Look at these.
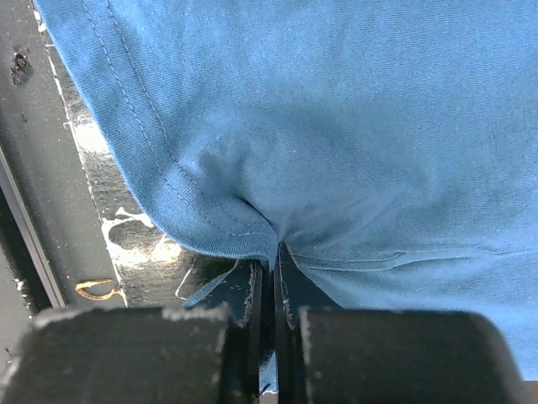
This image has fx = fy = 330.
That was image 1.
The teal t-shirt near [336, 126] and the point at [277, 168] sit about 1 in from each other.
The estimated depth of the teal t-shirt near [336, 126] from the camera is 5 in.
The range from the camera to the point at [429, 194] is 5 in.
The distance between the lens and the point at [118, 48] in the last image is 4 in.
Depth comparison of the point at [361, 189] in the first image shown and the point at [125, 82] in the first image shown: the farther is the point at [361, 189] in the first image shown.
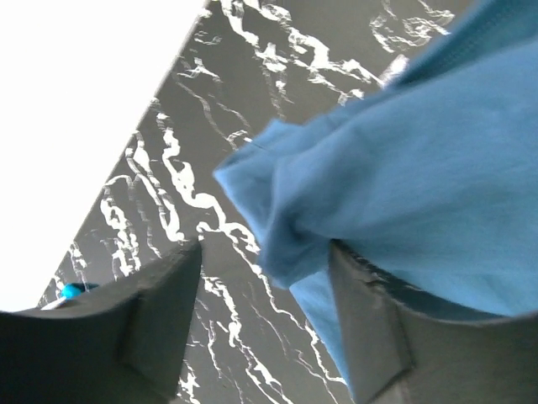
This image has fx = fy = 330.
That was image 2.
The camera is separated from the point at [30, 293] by 17 in.
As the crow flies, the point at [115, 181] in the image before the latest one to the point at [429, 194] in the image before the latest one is 5 in.
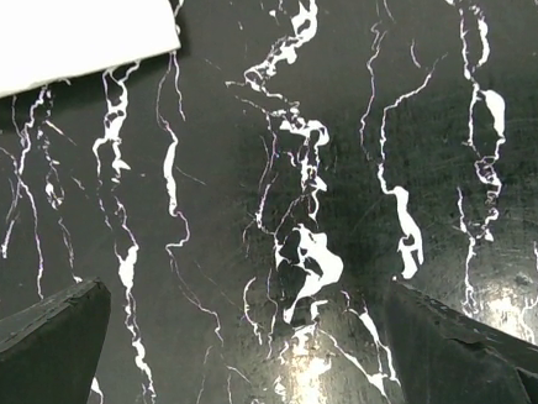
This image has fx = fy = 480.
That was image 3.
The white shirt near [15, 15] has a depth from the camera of 13 in.
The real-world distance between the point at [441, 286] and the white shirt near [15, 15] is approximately 13 in.
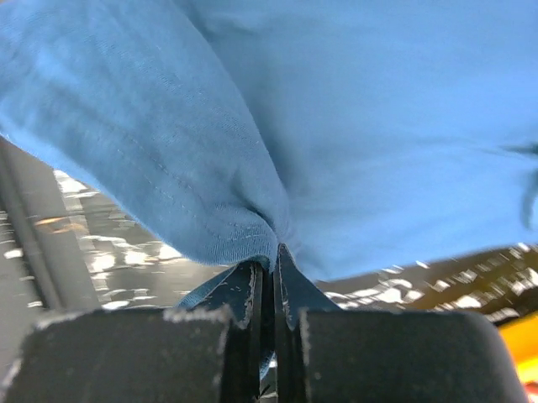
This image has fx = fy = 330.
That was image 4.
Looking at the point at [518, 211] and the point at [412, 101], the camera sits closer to the point at [412, 101].
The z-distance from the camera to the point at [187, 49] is 7 in.
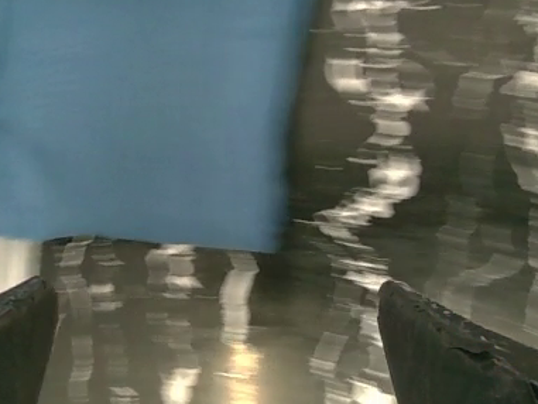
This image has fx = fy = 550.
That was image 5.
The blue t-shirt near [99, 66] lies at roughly 13 in from the camera.
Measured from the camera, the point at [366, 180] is 14 in away.
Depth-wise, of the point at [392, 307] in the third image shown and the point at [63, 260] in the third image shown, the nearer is the point at [392, 307] in the third image shown.
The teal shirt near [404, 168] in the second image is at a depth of 5 in.
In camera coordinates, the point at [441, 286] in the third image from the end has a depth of 11 in.
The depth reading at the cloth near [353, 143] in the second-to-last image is 10 in.
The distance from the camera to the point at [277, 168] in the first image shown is 5 in.
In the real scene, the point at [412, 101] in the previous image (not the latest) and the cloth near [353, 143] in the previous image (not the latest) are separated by 2 in, point to point.
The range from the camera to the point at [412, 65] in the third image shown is 11 in.
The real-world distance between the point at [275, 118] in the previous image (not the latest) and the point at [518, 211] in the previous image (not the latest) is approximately 11 in.
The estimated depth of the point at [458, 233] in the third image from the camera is 11 in.
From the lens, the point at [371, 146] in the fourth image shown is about 10 in away.
